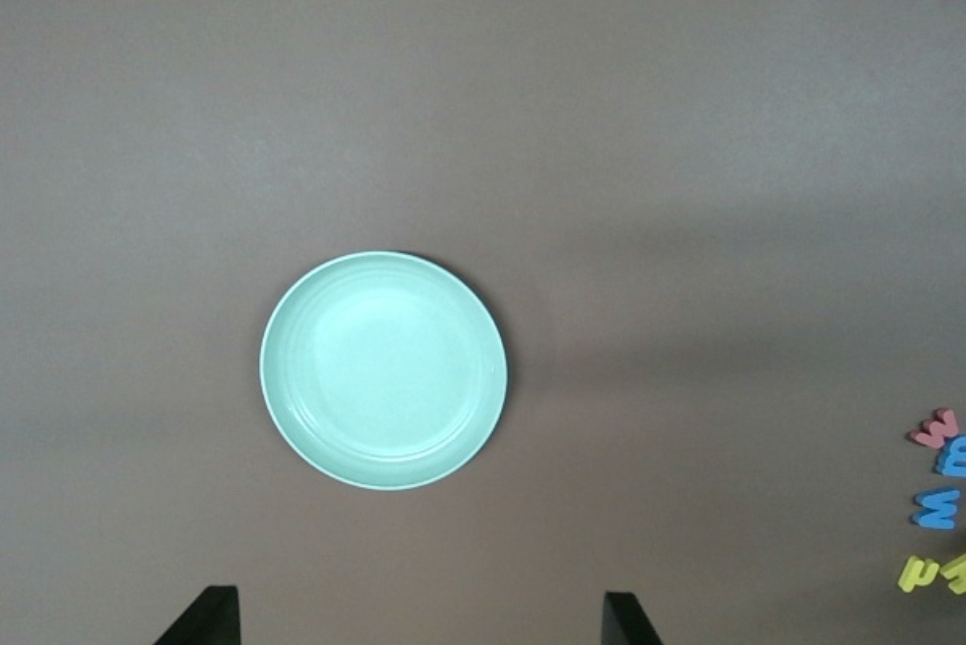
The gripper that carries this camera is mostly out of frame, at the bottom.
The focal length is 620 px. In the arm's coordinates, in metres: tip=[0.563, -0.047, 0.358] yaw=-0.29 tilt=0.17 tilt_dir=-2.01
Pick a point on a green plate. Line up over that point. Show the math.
Green plate: at (384, 359)
Where the gripper would land: (459, 354)
Gap right in the picture ≈ -0.062 m
Gap up in the picture ≈ -0.004 m
Picture right, in the arm's axes = (cos(yaw), sin(yaw)) = (cos(-0.29), sin(-0.29)) = (0.958, -0.286)
Picture up, in the arm's axes = (-sin(yaw), cos(yaw)) = (0.286, 0.958)
Move = gap right · picture right + gap up · picture up = -0.062 · (0.958, -0.286) + (-0.004) · (0.286, 0.958) = (-0.061, 0.014) m
New position = tip + move = (0.563, -0.047) + (-0.061, 0.014) = (0.502, -0.033) m
Distance to move = √((-0.061)² + 0.014²) = 0.063 m
Already lined up (within 0.02 m)? 0.063 ≥ 0.02, so no
